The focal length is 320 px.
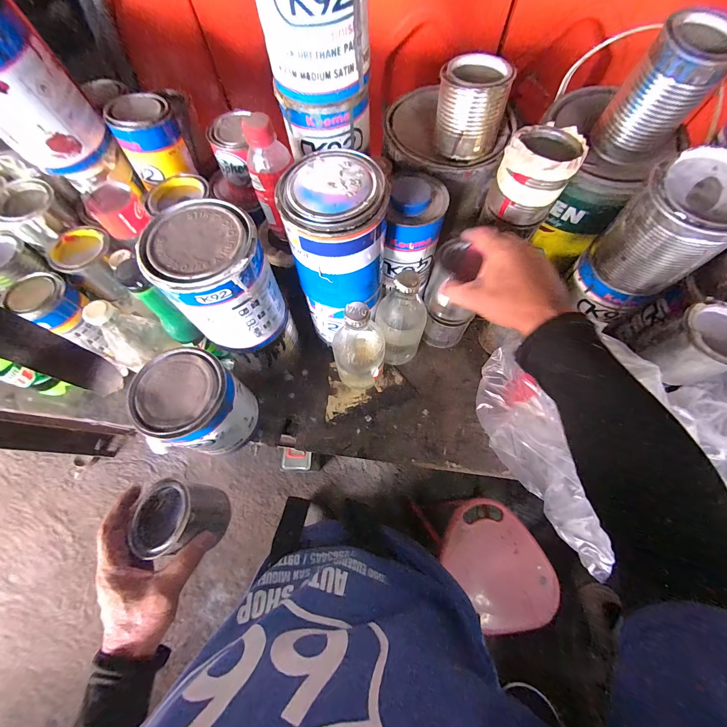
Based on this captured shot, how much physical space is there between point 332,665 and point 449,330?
37.6 cm

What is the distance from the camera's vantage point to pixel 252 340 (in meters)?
0.36

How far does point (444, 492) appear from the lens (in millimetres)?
1221

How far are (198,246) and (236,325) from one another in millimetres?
81

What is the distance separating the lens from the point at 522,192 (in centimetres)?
34.3

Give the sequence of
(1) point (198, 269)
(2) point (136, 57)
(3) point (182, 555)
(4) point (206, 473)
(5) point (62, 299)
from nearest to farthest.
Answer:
(1) point (198, 269) < (3) point (182, 555) < (5) point (62, 299) < (2) point (136, 57) < (4) point (206, 473)

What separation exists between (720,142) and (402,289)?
1.188 feet

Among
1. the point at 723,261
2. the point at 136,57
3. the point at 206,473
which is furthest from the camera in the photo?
the point at 206,473

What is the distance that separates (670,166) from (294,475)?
1314 mm

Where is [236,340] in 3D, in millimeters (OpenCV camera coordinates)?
(-142, -25, 352)

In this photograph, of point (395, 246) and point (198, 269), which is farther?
point (395, 246)

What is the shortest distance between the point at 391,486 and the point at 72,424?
1.18 metres

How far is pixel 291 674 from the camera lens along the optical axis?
200mm

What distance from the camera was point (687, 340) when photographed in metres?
0.32

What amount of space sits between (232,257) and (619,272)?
421mm

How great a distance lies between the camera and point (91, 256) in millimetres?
414

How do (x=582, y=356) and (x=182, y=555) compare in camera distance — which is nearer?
(x=582, y=356)

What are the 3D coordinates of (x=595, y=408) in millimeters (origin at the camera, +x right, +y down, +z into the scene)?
(202, 39, 275)

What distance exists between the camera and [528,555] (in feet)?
2.59

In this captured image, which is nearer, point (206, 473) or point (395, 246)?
point (395, 246)

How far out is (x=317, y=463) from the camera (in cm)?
133.8

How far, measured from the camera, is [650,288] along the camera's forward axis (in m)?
0.37

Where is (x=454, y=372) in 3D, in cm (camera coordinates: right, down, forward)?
(13.9, 1.4, 48.6)
